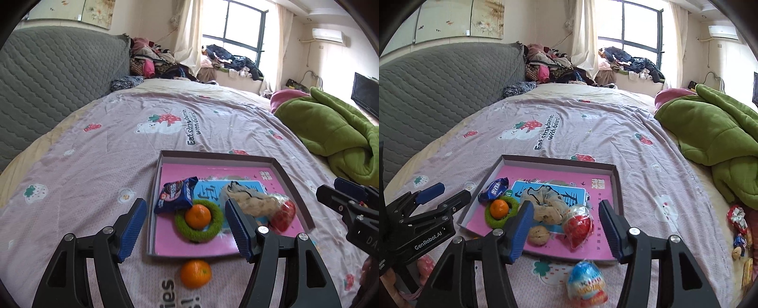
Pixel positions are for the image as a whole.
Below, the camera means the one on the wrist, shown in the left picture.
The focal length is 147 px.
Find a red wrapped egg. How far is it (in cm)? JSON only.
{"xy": [283, 214], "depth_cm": 19.1}
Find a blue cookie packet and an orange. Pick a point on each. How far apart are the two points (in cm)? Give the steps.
Blue cookie packet: pixel (177, 195), depth ≈ 21.3 cm
Orange: pixel (198, 216), depth ≈ 20.1 cm
Gap across the image ≈ 4.2 cm
Depth gap = 21.3 - 20.1 = 1.2 cm
Straight-line distance = √(gap across the image² + depth gap²) = √(4.2² + 1.2²) = 4.4 cm
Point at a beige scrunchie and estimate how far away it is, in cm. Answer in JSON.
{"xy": [251, 201], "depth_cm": 19.9}
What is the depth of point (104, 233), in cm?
6.7
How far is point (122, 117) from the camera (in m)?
0.480
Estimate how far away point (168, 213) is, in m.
0.227
